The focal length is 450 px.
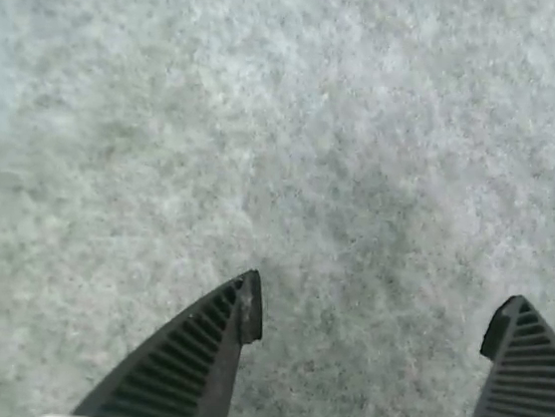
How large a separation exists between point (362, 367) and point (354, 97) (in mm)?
95

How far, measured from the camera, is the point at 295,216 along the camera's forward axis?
0.148m

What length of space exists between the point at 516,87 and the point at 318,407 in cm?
15.7

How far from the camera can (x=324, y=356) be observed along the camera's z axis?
0.480 ft

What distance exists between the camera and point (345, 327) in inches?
5.92

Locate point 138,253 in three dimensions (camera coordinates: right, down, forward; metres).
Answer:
(-0.039, 0.013, 0.130)

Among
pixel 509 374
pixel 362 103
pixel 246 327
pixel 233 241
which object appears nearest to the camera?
pixel 509 374

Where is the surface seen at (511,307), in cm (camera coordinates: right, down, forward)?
(5.8, 2.5, 10.9)

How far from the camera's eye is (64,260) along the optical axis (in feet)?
0.404

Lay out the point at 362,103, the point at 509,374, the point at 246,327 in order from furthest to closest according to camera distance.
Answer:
the point at 362,103 > the point at 246,327 > the point at 509,374

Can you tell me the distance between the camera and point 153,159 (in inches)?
5.26

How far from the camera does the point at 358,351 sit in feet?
0.496

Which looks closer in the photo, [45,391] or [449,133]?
[45,391]

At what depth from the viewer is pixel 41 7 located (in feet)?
0.421

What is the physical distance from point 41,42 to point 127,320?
0.262 feet

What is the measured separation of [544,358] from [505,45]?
152 millimetres

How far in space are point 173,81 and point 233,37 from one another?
26 mm

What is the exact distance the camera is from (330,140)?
0.156 m

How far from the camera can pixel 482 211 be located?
17.9 cm

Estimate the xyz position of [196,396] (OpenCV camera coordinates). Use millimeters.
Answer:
(-15, 36, 86)

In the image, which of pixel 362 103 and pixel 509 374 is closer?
pixel 509 374

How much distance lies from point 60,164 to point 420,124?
125 millimetres

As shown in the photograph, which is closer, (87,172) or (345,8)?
(87,172)
